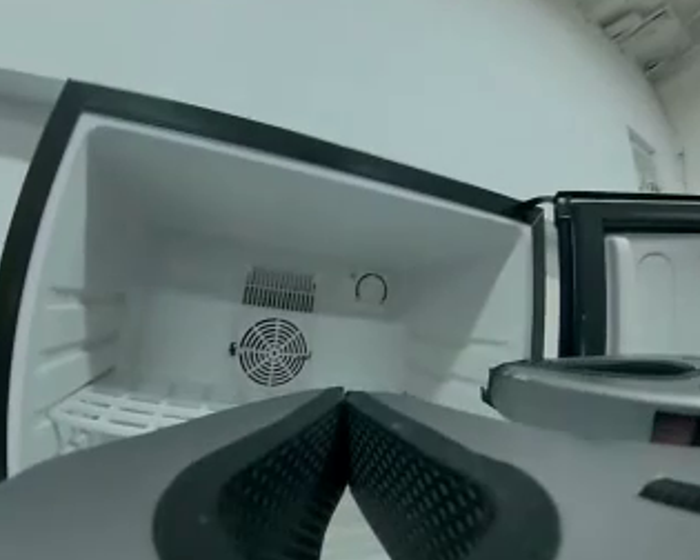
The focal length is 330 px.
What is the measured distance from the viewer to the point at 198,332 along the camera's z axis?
371 millimetres

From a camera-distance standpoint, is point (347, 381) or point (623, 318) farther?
point (347, 381)

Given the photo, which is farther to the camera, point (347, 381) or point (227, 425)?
point (347, 381)

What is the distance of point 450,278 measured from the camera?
37.7cm

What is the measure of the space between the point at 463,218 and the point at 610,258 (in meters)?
0.13

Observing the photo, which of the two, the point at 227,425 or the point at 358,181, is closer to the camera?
the point at 227,425

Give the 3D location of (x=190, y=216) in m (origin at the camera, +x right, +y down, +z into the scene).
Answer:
(-0.156, -0.058, 0.303)

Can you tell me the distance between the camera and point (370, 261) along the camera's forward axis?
41.9cm

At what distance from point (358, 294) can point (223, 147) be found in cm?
28.8

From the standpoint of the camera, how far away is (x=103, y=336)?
0.27 meters

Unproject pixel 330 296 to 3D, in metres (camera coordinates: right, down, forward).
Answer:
(-0.026, 0.022, 0.432)

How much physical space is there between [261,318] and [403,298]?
7.37 inches

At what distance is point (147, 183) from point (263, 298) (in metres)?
0.20

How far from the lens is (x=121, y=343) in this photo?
320 millimetres

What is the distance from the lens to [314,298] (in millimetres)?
425

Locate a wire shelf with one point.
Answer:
(123, 414)

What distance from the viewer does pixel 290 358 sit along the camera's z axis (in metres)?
0.41

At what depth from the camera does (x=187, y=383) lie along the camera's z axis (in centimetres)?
36.5
